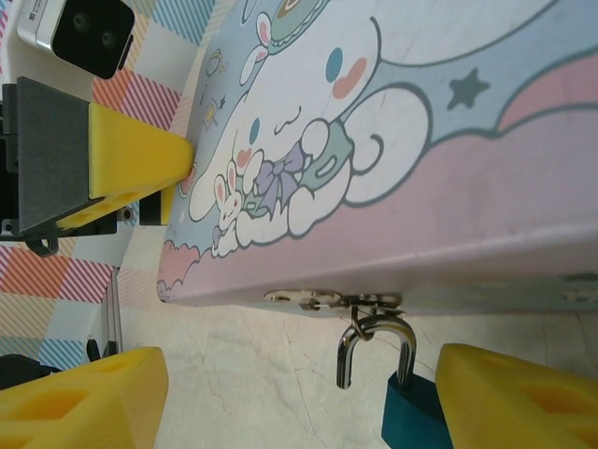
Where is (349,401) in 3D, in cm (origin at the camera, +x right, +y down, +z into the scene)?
(2.2, 7.1, 14.7)

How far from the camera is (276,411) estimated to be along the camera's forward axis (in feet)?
0.605

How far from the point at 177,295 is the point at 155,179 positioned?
4.8cm

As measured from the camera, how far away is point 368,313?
0.298ft

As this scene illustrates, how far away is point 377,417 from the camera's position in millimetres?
135

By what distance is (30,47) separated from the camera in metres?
0.173

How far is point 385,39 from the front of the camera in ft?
0.215

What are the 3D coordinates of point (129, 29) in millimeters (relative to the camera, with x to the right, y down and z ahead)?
(-90, -106, 197)

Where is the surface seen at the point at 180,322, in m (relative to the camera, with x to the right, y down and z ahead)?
(-0.102, 0.086, 0.326)

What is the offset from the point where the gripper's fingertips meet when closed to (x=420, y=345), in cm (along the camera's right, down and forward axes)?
(4.2, 0.7, 3.5)

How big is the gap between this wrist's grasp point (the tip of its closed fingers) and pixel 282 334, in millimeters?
107

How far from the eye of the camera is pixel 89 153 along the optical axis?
0.435 ft

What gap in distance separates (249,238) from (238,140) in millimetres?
38

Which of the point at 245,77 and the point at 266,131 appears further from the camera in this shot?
the point at 245,77

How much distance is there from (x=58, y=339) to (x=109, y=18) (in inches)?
27.80

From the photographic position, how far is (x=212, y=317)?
0.274m

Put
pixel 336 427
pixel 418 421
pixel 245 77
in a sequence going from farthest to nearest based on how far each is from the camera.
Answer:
pixel 336 427 → pixel 245 77 → pixel 418 421

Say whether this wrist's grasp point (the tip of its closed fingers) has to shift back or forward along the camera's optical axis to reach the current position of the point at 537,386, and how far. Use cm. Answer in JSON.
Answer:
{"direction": "back", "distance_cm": 2.2}

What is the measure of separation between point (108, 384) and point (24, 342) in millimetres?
782

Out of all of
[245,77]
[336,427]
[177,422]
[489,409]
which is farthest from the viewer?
[177,422]

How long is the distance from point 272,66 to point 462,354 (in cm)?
8.9

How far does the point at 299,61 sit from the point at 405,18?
0.035 metres

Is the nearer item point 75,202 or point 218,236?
point 218,236

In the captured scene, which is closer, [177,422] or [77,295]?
[177,422]

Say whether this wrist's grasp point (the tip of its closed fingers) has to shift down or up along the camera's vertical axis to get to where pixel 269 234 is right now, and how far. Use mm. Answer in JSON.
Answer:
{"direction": "up", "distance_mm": 33}

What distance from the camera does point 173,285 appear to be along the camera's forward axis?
12.9cm

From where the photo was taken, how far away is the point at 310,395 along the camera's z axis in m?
0.167
